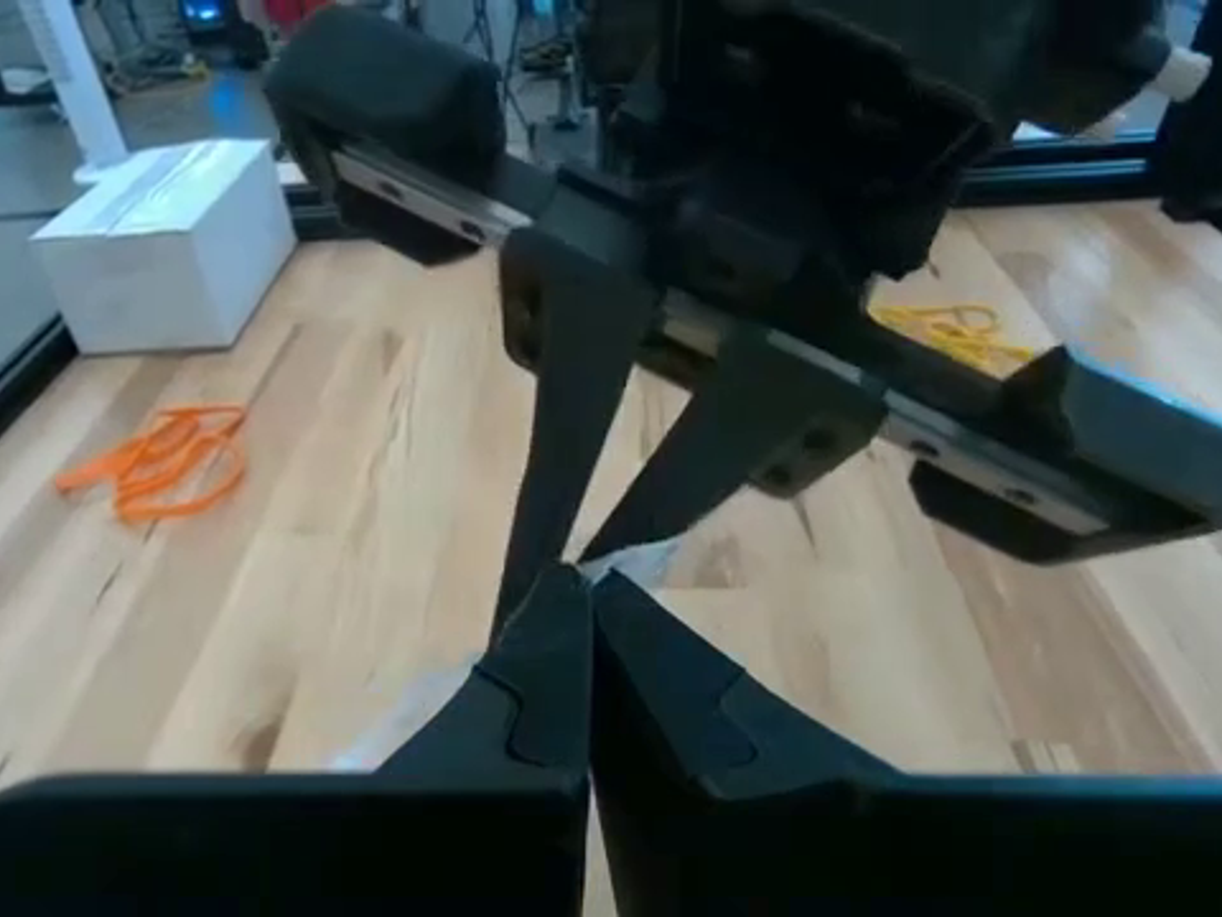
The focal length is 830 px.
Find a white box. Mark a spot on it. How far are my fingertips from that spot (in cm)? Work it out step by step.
Where the fingertips would meet: at (586, 611), depth ≈ 11.0 cm
White box: at (166, 245), depth ≈ 46.9 cm
Ahead = object depth - fingertip depth = 46.9 - 11.0 = 35.9 cm
Right of the fingertips ≈ -20.7 cm
Down from the fingertips ≈ -14.5 cm
Straight-line distance = √(ahead² + right² + down²) = √(35.9² + (-20.7)² + (-14.5)²) = 43.9 cm
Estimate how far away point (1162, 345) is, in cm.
42.1
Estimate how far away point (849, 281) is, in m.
0.149
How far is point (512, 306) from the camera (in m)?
0.165
